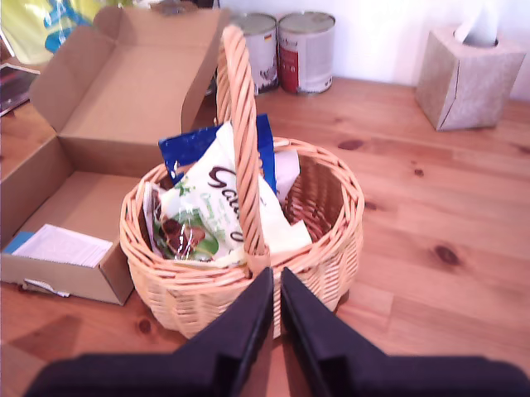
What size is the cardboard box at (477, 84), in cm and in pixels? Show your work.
Real span ≈ 13.3 cm
Edges: (421, 72), (509, 92)
Span in the image = √((509 - 421)² + (92 - 72)²) = 90 px
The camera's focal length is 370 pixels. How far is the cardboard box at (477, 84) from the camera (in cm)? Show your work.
Distance from the camera = focal length · real span / span in the image = 370 · 13.3 / 90 = 54.7 cm
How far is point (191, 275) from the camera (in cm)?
27.3
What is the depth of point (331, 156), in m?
0.361
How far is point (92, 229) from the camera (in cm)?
47.6
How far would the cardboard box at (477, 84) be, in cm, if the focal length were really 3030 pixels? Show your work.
Distance from the camera = focal length · real span / span in the image = 3030 · 13.3 / 90 = 447.8 cm
